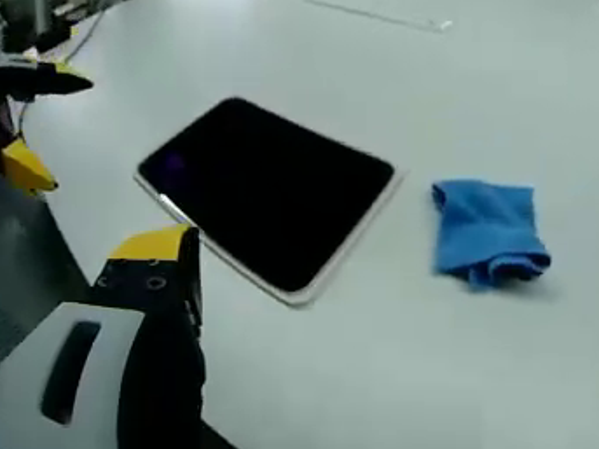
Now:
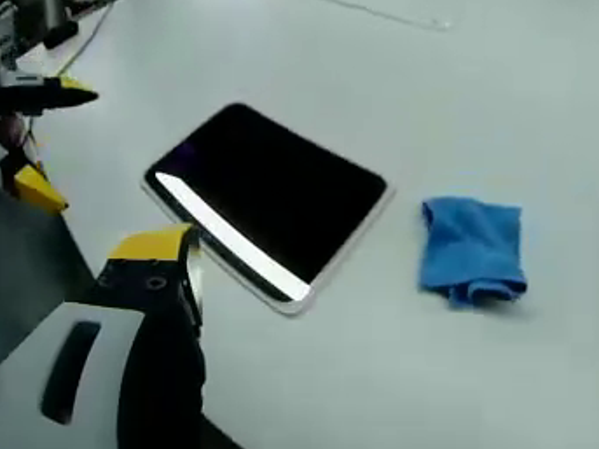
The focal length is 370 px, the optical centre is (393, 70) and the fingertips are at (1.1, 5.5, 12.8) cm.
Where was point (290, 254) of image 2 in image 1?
[294, 244]
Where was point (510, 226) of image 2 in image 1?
[524, 205]
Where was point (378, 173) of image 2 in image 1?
[384, 159]
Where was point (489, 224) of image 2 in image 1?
[504, 203]
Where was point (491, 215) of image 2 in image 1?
[505, 195]
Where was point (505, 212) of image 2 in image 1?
[518, 192]
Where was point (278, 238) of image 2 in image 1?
[280, 229]
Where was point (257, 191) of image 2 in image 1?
[257, 181]
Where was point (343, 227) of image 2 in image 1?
[350, 215]
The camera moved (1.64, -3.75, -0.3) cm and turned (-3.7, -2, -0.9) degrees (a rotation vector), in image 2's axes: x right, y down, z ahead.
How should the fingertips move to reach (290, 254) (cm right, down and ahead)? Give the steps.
In image 1: (294, 244)
Lens distortion: too large to triangulate
Estimated depth ≈ 27.3 cm
Right of the camera ≈ -8.6 cm
Down from the camera ≈ 15.3 cm
From the fingertips = (right, down, depth) - fingertips = (-8.6, 15.3, 27.3) - (1.1, 5.5, 12.8) = (-9.7, 9.8, 14.5) cm
Is that point where the fingertips would close? no
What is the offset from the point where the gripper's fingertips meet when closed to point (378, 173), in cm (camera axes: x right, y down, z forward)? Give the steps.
In image 1: (384, 159)
Lens distortion: small
With the camera's turn undone = (384, 159) rotated by (3.7, 2, 0.9) degrees = (396, 134)
Shift in y = 134 - 173 = -39 px
Pixels from centre = 134 - 70 = 64 px
Depth = (focal length × move down - pixels from centre × move ahead) / shift = (370 × (-3.75) - 64 × (-0.3)) / (-39) = (-1387.5 - (-19.2)) / (-39) = -1368.3 / (-39) = 35.1 cm
Right of the camera ≈ -1.5 cm
Down from the camera ≈ 10.0 cm
From the fingertips = (right, down, depth) - fingertips = (-1.5, 10.0, 35.1) - (1.1, 5.5, 12.8) = (-2.6, 4.5, 22.3) cm
Is that point where the fingertips would close? no
